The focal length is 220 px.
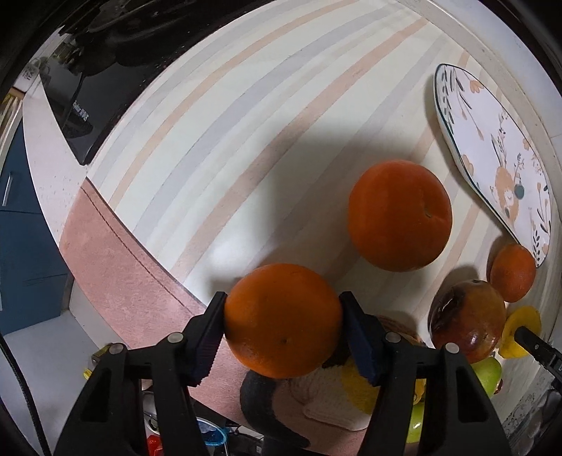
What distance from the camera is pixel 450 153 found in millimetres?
126

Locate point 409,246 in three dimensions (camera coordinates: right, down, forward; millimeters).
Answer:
(54, 3, 80)

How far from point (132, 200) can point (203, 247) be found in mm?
65

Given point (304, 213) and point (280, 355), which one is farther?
point (304, 213)

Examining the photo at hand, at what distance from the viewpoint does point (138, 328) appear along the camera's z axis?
0.398 ft

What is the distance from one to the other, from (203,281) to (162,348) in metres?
0.060

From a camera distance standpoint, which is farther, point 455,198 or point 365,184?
point 455,198

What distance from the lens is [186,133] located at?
123 mm

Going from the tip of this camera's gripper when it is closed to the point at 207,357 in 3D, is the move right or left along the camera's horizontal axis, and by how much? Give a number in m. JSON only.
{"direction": "left", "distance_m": 0.032}

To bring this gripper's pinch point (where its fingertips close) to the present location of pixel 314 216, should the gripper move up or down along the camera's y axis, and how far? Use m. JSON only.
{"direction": "up", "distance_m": 0.047}

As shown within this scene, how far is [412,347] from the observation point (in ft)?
0.210

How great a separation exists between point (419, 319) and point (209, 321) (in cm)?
13.9

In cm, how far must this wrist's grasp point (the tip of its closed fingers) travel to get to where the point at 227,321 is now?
4.3

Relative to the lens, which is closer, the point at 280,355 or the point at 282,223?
the point at 280,355

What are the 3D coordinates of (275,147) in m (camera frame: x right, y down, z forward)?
(-0.004, -0.056, 0.124)

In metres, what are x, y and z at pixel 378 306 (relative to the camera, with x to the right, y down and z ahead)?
(0.062, 0.044, 0.125)

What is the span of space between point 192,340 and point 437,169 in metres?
0.186

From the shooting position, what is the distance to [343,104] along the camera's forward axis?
0.125 meters

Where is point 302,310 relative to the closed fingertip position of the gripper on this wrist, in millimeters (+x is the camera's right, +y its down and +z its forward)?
(9, -2, -38)

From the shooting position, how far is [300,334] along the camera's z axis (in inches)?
3.52

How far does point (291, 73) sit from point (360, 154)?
0.080 meters

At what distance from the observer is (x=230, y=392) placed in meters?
0.122

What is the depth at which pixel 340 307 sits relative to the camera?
10.3cm

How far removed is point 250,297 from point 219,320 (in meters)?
0.021

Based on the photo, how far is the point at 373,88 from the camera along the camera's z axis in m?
0.126
